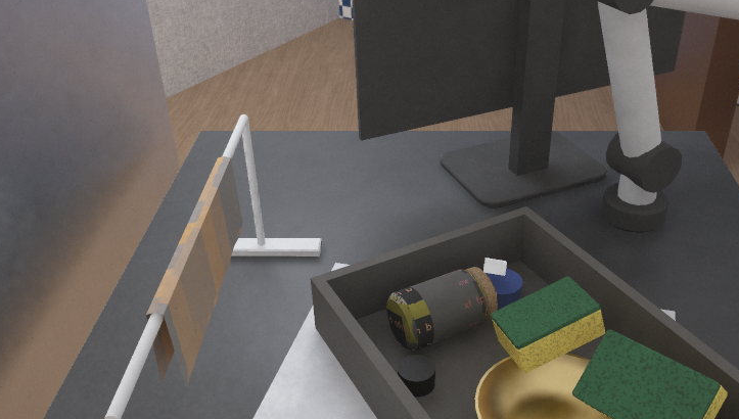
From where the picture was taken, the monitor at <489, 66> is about one hundred nine centimetres away.
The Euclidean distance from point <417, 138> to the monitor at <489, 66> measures twenty-five centimetres.
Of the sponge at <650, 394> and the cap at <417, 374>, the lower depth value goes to the sponge.
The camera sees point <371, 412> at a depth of eighty centimetres.
